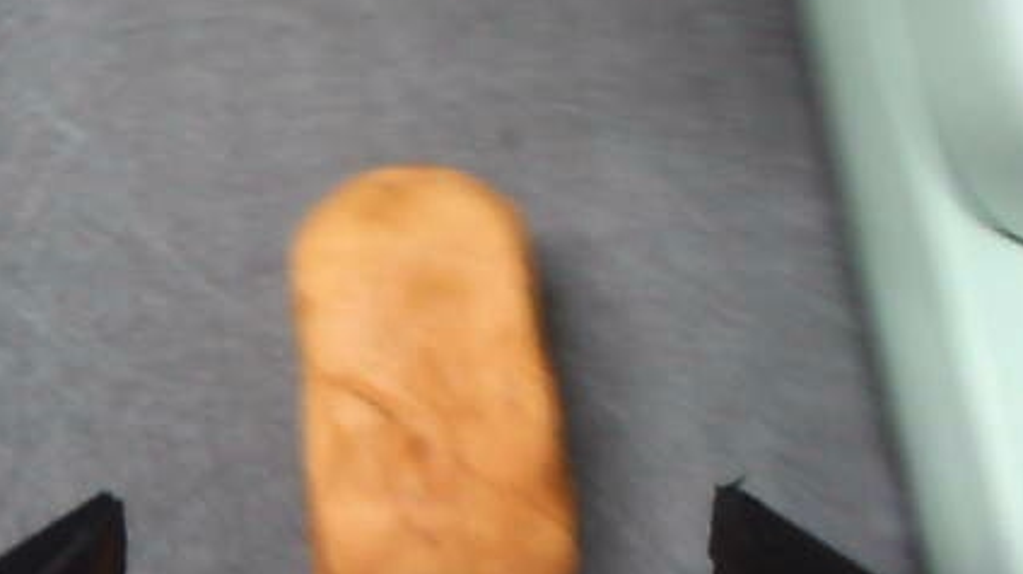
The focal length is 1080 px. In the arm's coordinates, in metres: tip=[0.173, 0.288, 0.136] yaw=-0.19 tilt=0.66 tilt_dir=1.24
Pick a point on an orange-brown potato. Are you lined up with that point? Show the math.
Orange-brown potato: at (437, 476)
Spot straight below the gripper: (375, 543)
Gap right in the image ≈ 0.011 m
Gap up in the image ≈ 0.011 m
Image right, in the arm's axes = (cos(yaw), sin(yaw)) = (cos(-0.19), sin(-0.19)) = (0.982, -0.189)
Image up, in the arm's axes = (-sin(yaw), cos(yaw)) = (0.189, 0.982)
Move = gap right * image right + gap up * image up = 0.011 * (0.982, -0.189) + 0.011 * (0.189, 0.982) = (0.013, 0.009) m
Target = tip + move = (0.173, 0.288) + (0.013, 0.009) = (0.186, 0.297) m
Length of the move = sqrt(0.013^2 + 0.009^2) = 0.016 m
Lined up (within 0.02 m)? 0.016 < 0.02, so yes
